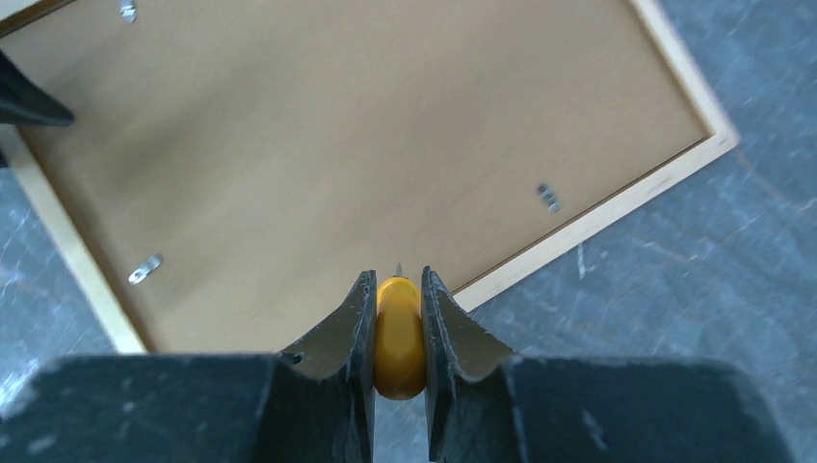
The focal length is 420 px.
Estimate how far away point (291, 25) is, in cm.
29.2
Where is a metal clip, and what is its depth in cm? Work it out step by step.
Position in the image: (548, 195)
Opposite edges: (540, 184), (558, 210)
Size in the image = sqrt((558 - 540)^2 + (210 - 184)^2) = 32 px
Real size: about 2.3 cm
Distance = focal length * real size / size in the image = 420 * 2.3 / 32 = 30.2 cm
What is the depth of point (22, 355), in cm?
27.9
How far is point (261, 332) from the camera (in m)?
0.29
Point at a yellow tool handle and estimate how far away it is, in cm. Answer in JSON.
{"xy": [398, 337], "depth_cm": 8.7}
